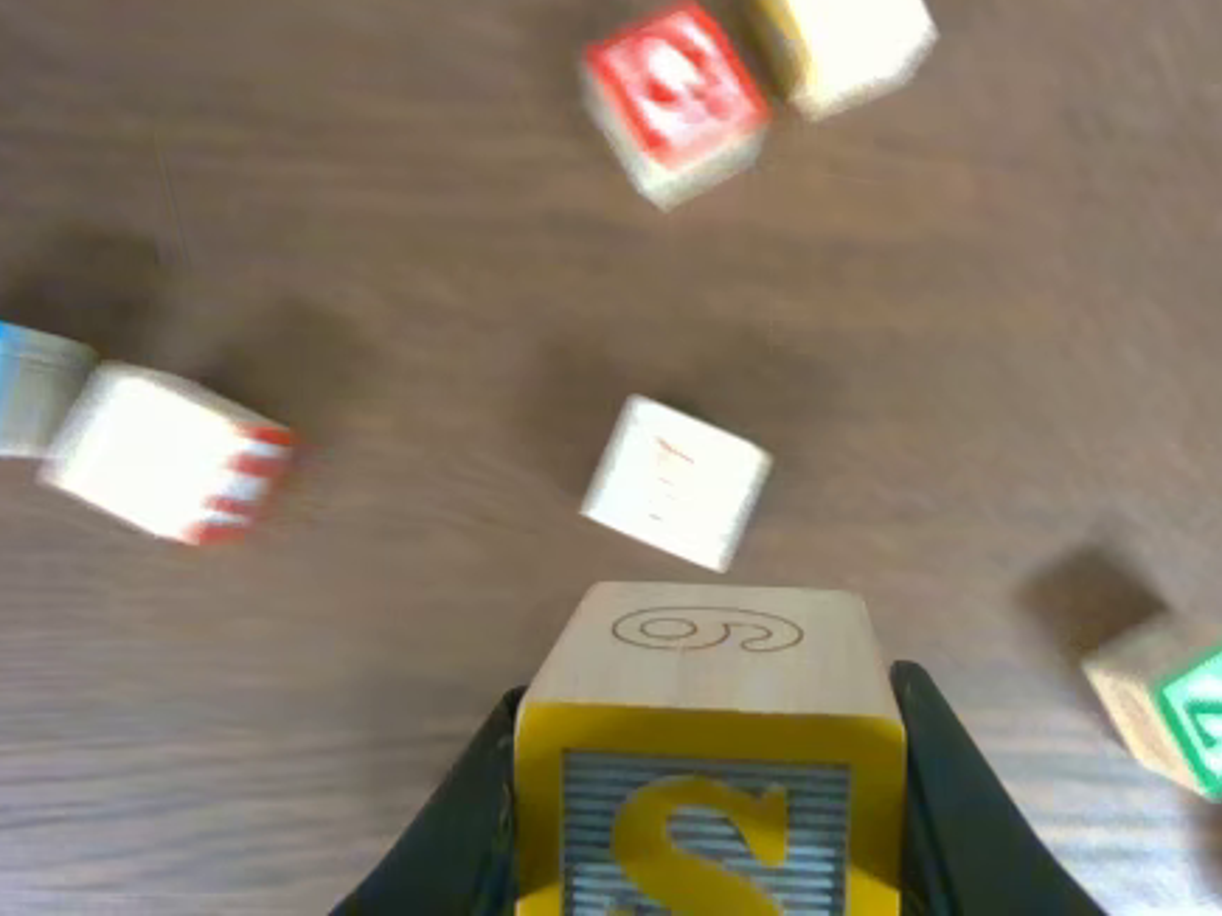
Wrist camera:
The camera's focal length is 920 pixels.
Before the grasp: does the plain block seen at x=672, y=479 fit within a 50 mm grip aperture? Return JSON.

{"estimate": true}

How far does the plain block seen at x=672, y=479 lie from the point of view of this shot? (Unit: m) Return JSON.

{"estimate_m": 0.210}

